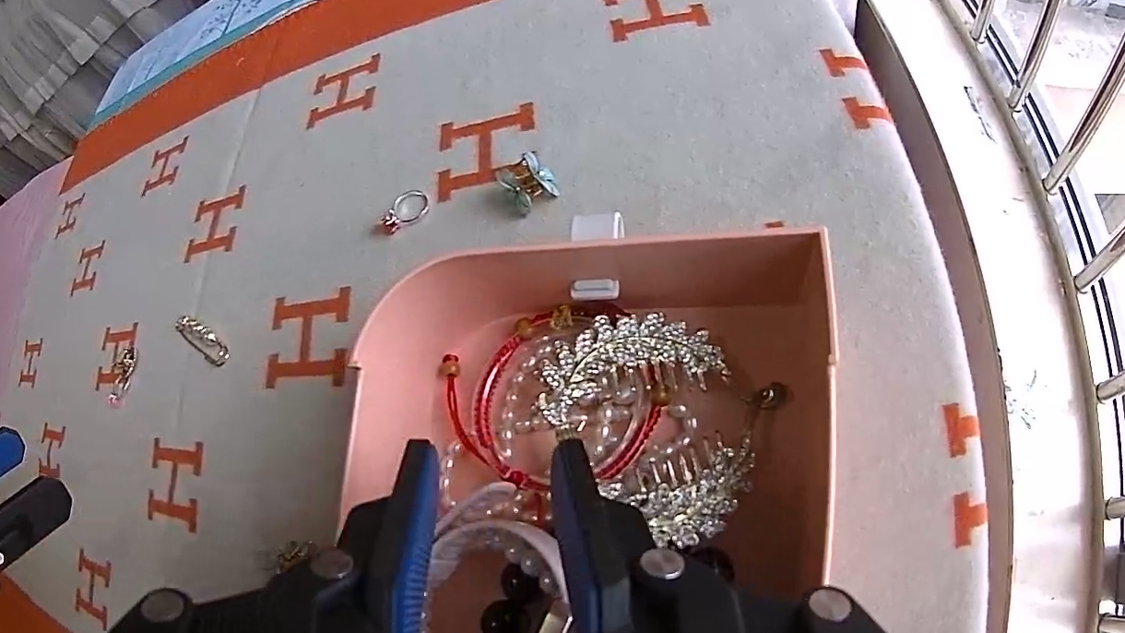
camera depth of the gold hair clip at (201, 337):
26.7 centimetres
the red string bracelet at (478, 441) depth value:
18.1 centimetres
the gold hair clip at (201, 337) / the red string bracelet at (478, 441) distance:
17.3 centimetres
